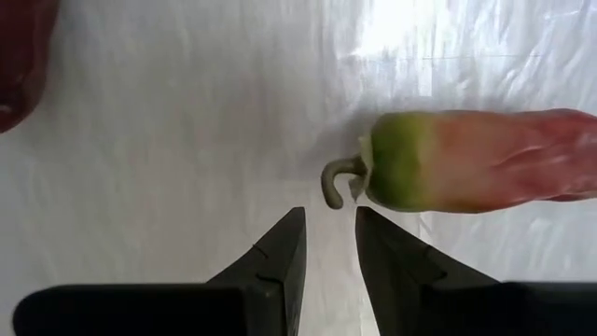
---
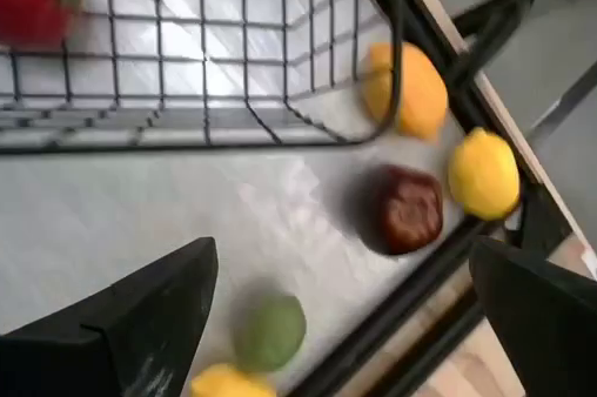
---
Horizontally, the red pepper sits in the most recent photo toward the left.
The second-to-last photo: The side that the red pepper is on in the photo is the right.
